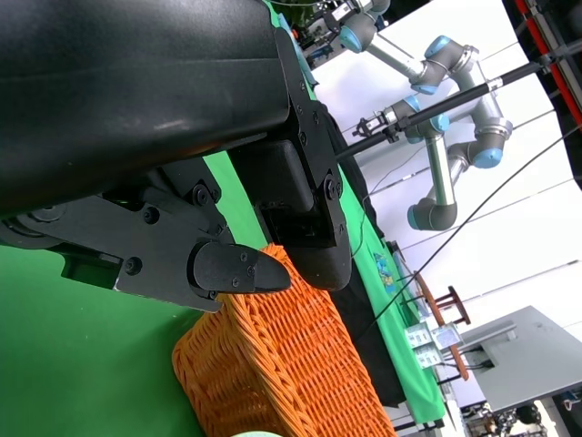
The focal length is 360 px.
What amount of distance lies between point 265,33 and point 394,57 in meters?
1.63

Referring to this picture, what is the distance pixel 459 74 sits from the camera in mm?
1574

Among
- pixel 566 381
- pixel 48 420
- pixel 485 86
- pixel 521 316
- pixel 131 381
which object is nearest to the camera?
pixel 48 420

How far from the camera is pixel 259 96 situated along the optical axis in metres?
0.08

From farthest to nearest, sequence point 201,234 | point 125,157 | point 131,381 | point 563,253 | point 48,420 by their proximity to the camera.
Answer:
1. point 563,253
2. point 131,381
3. point 48,420
4. point 201,234
5. point 125,157

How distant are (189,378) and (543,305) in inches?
85.61

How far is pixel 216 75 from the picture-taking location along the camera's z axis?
0.240ft

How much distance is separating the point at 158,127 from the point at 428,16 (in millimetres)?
2144

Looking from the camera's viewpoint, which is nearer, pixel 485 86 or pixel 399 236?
pixel 485 86

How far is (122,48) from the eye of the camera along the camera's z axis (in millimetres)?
58

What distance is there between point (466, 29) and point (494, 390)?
5.463 ft

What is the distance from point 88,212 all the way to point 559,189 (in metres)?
2.31

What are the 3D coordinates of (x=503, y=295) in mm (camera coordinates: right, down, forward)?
(1124, 413, 1917)

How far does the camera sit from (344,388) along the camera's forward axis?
0.37 meters

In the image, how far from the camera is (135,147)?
61 millimetres

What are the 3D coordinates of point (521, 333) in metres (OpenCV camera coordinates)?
(0.862, 0.438, 1.347)

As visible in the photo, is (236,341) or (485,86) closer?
(236,341)

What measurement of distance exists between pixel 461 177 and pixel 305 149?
206.2 centimetres

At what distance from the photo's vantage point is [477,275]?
6.423 feet

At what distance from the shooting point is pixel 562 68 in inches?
146.83

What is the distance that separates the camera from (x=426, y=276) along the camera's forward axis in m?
2.06

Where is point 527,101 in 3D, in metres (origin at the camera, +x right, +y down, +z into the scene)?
(1.167, -0.597, 1.773)

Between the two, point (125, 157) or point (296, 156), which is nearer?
point (125, 157)
